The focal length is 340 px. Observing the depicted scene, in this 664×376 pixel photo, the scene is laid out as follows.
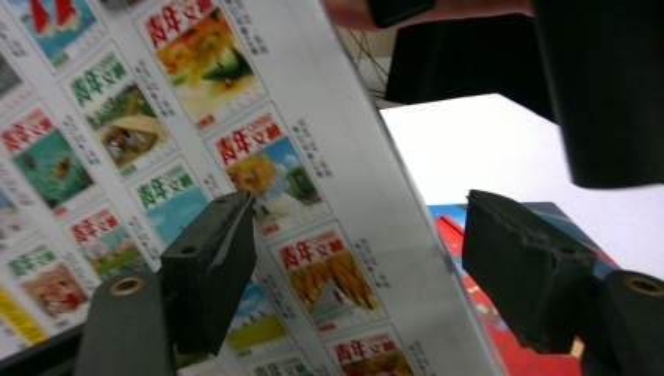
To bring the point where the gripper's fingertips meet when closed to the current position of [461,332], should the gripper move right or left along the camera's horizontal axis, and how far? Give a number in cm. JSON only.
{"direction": "right", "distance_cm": 3.8}

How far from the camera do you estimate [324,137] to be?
11.6 centimetres

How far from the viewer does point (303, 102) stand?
0.12m

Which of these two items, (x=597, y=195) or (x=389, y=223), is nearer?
(x=389, y=223)

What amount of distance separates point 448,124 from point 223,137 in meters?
0.51

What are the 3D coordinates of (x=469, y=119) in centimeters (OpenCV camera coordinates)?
(23.7, -11.8, 58.3)

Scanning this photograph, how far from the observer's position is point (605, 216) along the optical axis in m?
0.40

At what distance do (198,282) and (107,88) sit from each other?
0.319ft

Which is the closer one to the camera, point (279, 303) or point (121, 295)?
point (121, 295)

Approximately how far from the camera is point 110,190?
0.14 meters

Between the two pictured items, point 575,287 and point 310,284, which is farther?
point 310,284

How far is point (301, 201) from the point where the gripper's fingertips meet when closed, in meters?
0.02

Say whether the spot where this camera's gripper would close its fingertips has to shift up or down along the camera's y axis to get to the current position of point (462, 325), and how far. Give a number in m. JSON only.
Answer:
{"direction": "down", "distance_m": 0.042}

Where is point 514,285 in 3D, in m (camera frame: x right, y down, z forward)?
(0.042, 0.022, 0.077)

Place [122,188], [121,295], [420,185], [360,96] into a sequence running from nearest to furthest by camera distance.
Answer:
[121,295], [360,96], [122,188], [420,185]

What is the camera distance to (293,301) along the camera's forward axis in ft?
0.43

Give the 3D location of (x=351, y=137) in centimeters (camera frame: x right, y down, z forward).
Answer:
(0.7, -1.7, 11.4)

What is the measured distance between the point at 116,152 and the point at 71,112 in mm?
23

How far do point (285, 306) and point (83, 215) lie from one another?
0.302 feet

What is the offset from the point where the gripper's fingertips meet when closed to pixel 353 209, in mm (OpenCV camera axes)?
(-2, 0, 6)

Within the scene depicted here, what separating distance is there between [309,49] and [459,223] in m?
0.26

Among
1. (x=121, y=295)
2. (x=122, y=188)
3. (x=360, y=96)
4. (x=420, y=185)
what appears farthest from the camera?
(x=420, y=185)

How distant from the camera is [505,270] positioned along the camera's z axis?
0.08m

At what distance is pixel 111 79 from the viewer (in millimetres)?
122

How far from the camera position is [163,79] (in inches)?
4.72

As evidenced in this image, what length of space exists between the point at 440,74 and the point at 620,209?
1.27 meters

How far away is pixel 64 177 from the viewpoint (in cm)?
13.7
